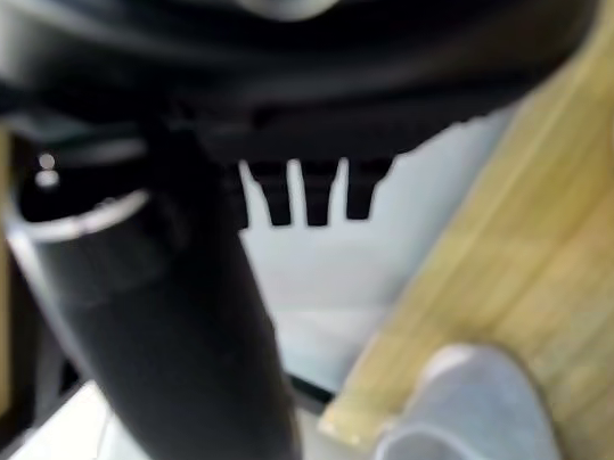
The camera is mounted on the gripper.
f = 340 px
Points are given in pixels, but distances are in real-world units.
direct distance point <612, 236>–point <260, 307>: 25.8cm
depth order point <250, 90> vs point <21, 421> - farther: Point <21, 421>
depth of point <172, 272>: 6.1cm
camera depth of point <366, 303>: 34.2cm
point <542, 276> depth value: 26.8cm
